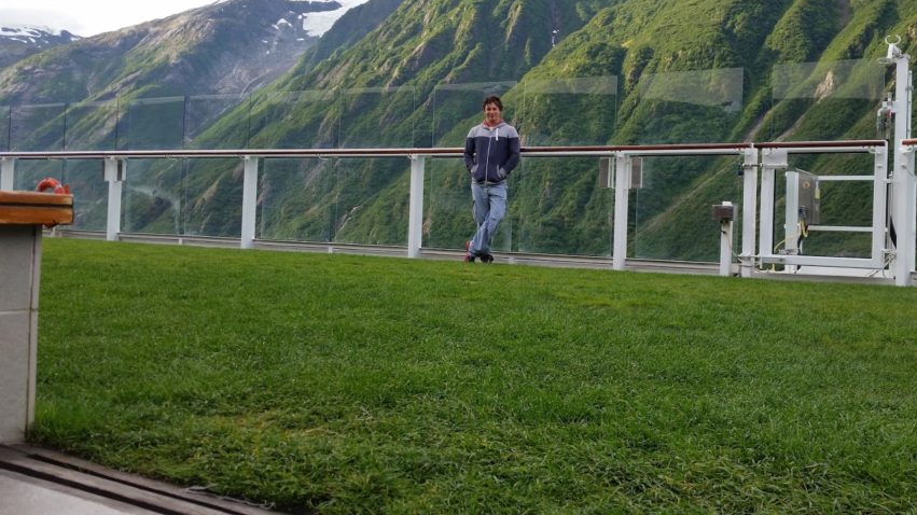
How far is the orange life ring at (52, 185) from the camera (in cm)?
329.9
